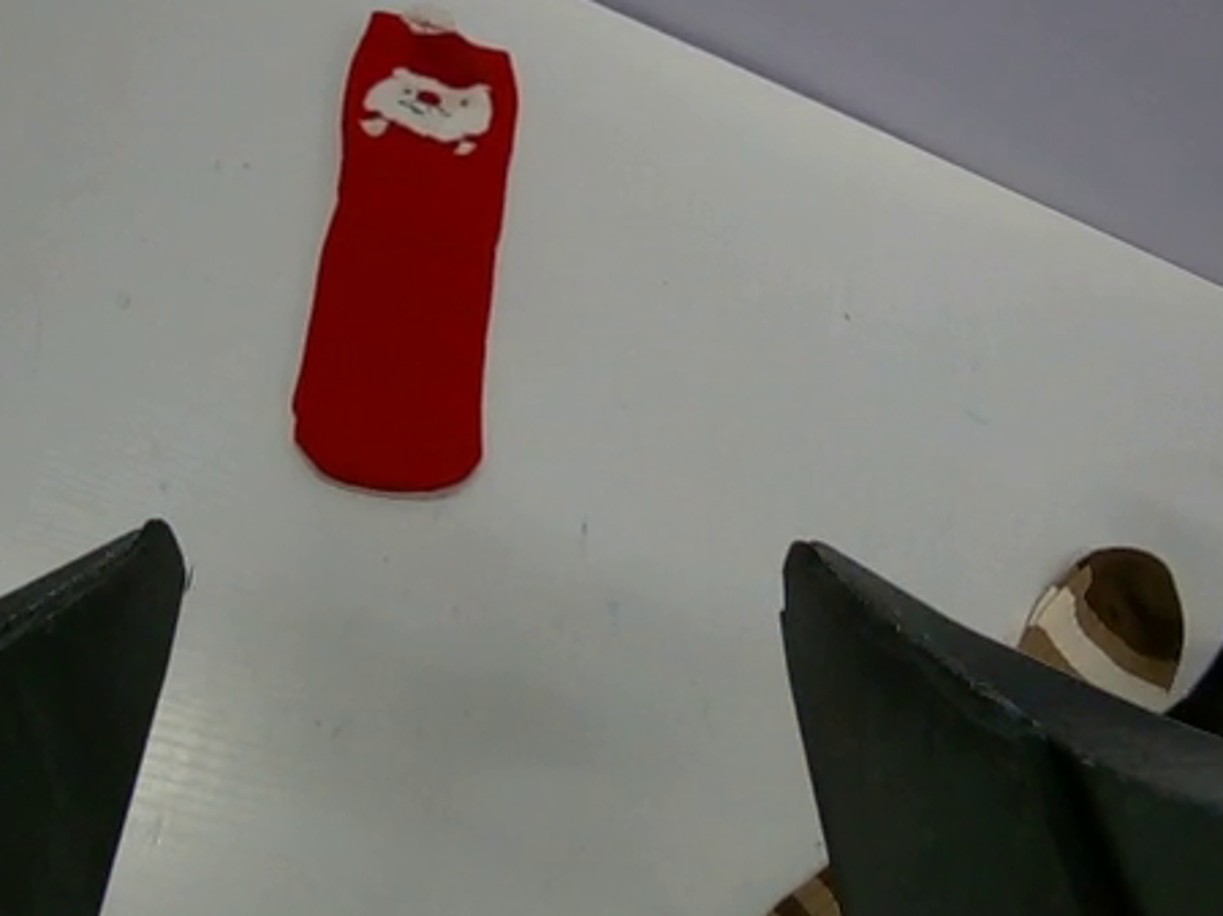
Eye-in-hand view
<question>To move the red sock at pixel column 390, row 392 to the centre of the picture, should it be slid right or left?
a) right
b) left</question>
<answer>a</answer>
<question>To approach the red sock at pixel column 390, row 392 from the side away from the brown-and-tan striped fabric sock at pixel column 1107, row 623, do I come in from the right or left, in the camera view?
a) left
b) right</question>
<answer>a</answer>
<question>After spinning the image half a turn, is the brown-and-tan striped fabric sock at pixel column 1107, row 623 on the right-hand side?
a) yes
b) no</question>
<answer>b</answer>
